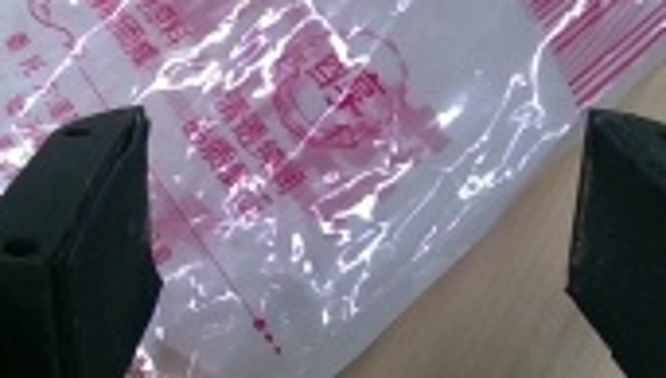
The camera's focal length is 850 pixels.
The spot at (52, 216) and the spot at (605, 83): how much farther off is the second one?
approximately 3.4 cm
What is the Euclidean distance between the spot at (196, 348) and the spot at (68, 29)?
approximately 5.6 cm
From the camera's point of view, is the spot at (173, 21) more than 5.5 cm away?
yes
